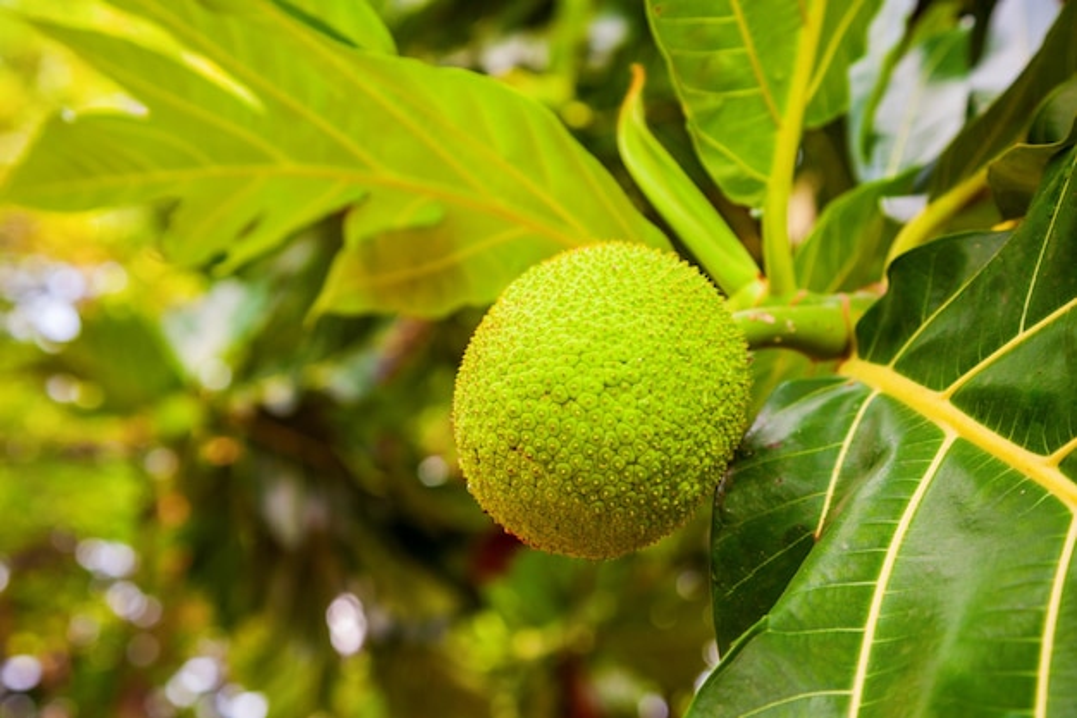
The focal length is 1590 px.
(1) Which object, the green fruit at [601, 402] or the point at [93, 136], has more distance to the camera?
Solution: the point at [93, 136]
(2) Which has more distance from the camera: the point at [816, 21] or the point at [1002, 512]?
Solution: the point at [816, 21]
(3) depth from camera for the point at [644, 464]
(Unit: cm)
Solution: 56.1 centimetres
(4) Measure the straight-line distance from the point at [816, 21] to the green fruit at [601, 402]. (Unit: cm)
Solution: 20.3 centimetres
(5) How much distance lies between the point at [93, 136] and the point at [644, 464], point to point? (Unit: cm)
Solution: 35.3 centimetres
